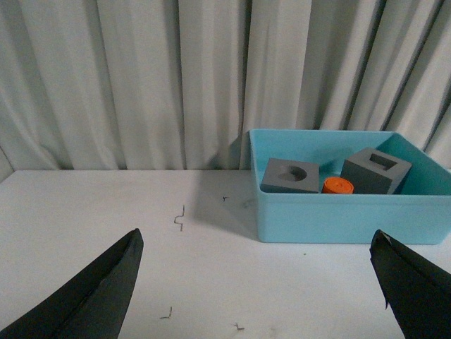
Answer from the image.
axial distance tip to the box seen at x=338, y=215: 0.252 m.
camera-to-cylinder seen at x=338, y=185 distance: 0.473 m.
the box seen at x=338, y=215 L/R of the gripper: Right.
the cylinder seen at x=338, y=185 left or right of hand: Right.
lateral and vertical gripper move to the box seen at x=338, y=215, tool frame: 0.160 m to the right, 0.193 m down.
